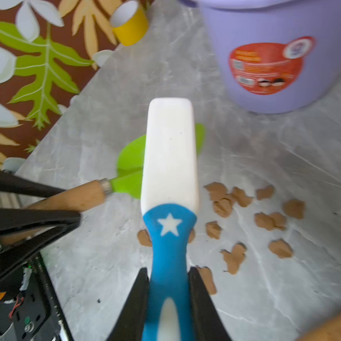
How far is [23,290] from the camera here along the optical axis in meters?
0.344

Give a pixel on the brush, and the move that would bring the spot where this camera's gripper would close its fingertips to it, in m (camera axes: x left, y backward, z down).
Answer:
(169, 153), offset (-0.002, -0.028, -0.060)

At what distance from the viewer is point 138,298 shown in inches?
2.87

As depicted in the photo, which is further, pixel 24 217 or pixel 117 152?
pixel 117 152

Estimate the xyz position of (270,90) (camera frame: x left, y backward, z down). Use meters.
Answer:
(-0.124, -0.240, -0.092)

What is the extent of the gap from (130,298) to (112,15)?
1.989ft

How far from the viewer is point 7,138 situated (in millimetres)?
490

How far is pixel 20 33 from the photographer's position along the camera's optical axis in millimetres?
409

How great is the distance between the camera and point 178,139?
129mm

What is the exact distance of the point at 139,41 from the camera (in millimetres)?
489

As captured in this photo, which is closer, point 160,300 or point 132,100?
point 160,300

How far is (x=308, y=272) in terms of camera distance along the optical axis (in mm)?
218

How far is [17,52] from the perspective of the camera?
1.381ft

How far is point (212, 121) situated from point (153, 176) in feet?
0.794

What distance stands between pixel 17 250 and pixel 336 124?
37.0 centimetres

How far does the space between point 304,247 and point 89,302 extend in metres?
0.315

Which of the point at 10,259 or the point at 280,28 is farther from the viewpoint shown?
the point at 280,28

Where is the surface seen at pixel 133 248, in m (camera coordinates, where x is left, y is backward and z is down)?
(0.059, -0.304, 0.116)
